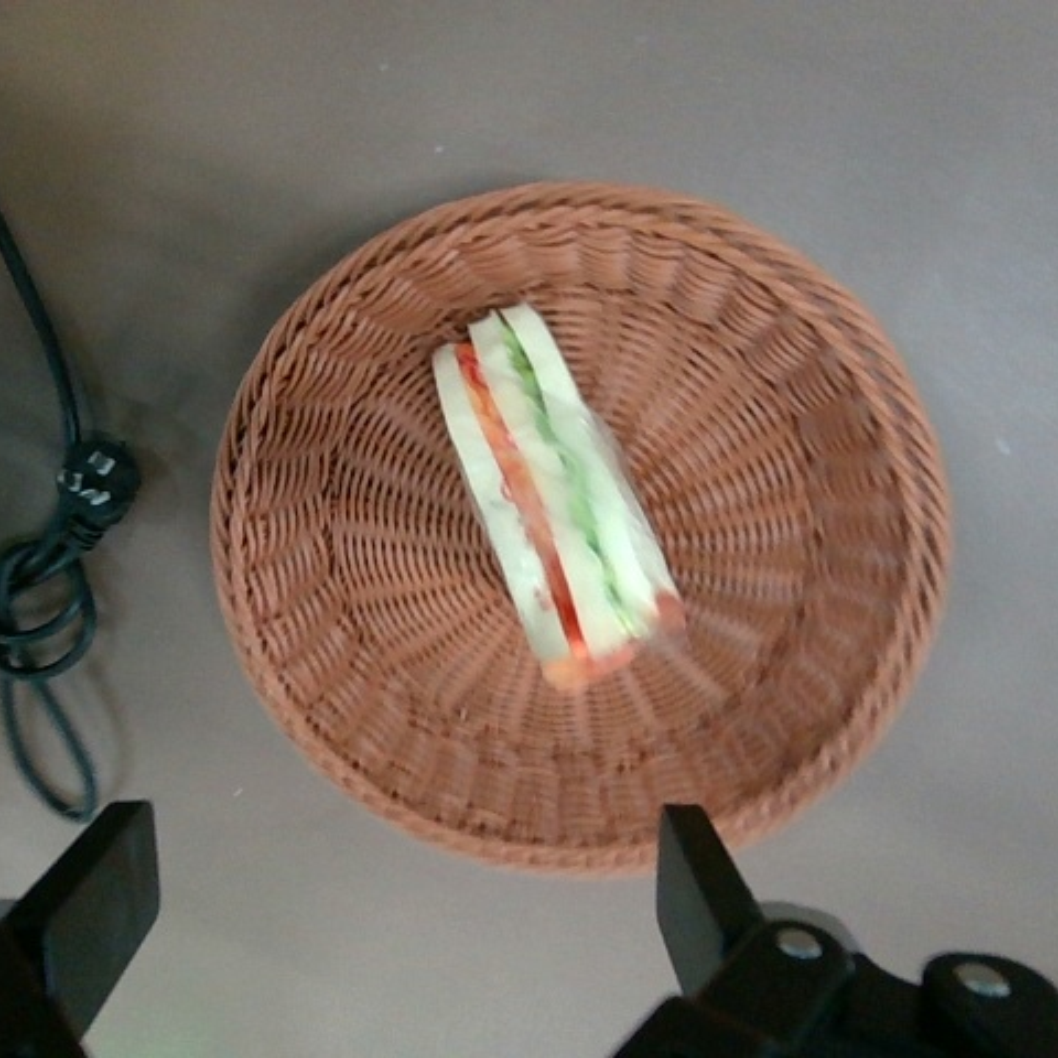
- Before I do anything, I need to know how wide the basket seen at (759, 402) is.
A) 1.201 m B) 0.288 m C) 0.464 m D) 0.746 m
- B) 0.288 m
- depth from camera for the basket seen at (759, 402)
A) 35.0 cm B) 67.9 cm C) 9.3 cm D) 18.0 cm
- A) 35.0 cm
